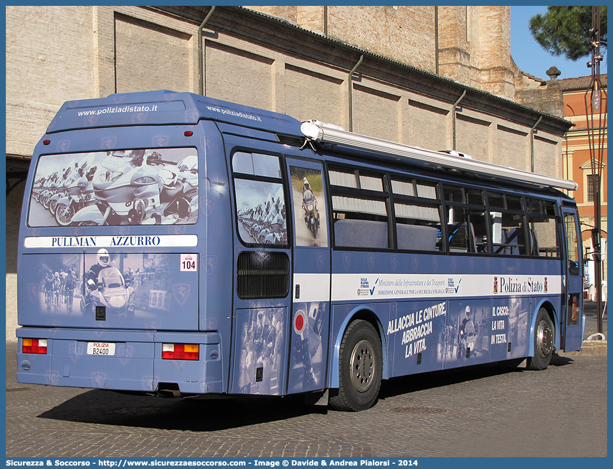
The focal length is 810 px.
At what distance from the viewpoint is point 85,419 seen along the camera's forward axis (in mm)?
9078

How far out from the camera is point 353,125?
1120 inches

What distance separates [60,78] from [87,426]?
11.6 m

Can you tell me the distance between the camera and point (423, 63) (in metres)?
37.6

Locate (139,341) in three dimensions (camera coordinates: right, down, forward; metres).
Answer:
(-1.60, 1.02, 7.75)

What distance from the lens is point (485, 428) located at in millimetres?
8609

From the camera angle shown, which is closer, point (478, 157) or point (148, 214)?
point (148, 214)

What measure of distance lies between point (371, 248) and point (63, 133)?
391cm

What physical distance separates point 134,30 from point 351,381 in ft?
43.9

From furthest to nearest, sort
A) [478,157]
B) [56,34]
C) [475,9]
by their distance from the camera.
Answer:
[475,9]
[478,157]
[56,34]

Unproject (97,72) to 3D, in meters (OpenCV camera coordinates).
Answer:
(-4.83, -3.75, 18.78)

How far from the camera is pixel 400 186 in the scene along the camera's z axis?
423 inches

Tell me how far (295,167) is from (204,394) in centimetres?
272

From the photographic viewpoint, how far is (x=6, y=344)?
18.5 metres

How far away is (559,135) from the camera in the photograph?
45.6 m

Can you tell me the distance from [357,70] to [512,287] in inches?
676

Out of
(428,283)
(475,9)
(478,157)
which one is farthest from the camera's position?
(475,9)

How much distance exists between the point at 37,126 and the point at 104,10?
340 cm

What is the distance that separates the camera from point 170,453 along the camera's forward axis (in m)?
7.07

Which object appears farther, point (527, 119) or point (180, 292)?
point (527, 119)

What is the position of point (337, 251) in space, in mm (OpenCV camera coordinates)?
(359, 195, 9438)

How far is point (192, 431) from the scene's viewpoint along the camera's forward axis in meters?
8.32
